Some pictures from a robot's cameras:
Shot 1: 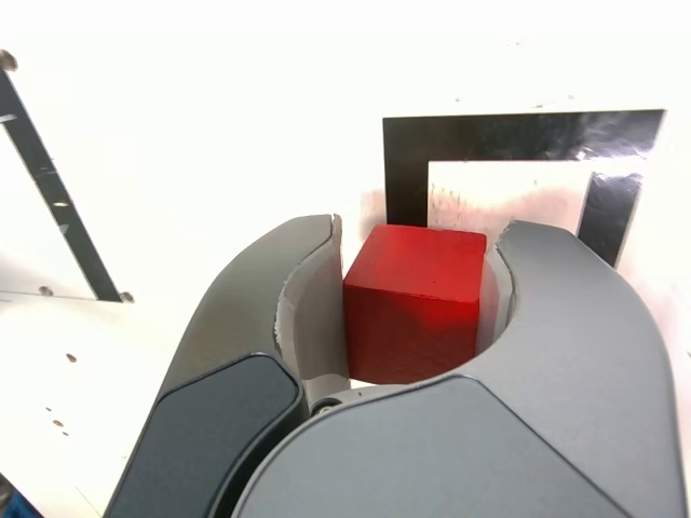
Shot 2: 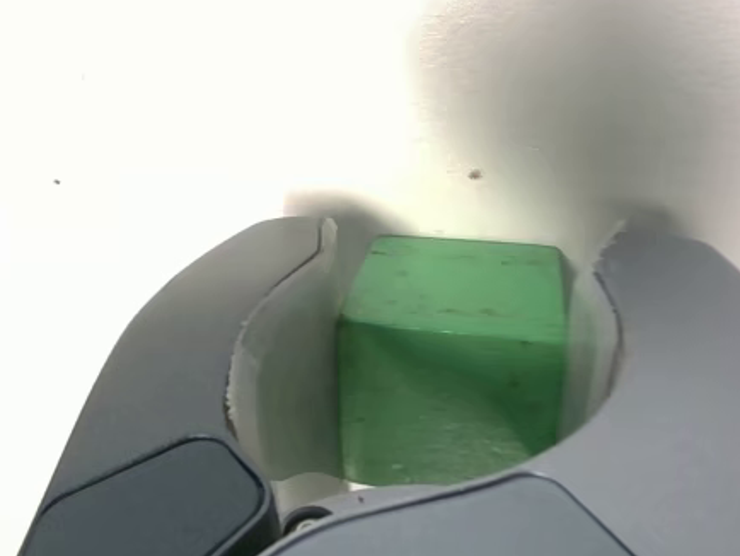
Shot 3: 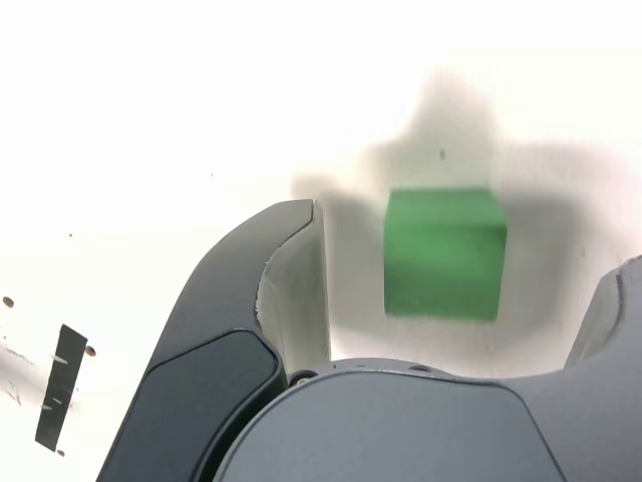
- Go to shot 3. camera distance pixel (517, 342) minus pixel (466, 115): 4 centimeters
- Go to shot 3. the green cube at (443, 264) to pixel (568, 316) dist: 9 centimeters
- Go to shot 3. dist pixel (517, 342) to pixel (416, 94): 12 centimeters
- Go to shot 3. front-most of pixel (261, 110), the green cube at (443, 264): the green cube at (443, 264)
